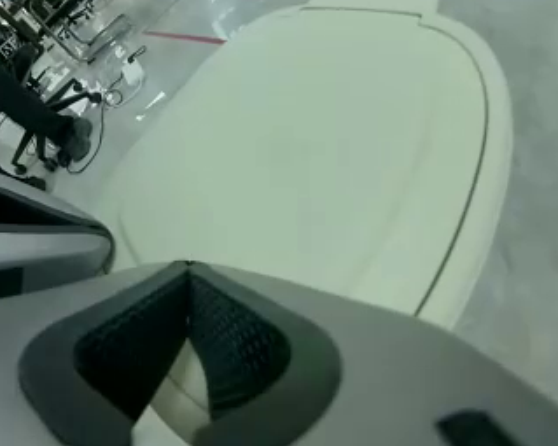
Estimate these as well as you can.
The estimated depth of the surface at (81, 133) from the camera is 0.831 m.
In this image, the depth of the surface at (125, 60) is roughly 1.072 m.
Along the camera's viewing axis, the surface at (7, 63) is 0.554 m out.
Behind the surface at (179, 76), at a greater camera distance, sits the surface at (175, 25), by 0.181 m.
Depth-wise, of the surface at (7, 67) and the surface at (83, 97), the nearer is the surface at (7, 67).
